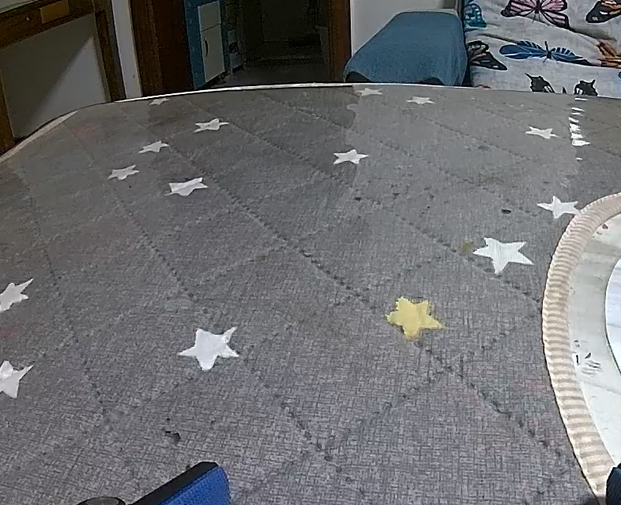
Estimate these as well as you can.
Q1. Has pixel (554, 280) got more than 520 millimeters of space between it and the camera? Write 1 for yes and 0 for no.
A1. 0

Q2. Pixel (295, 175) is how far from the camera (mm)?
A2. 354 millimeters.

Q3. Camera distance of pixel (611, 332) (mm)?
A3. 206 millimeters.

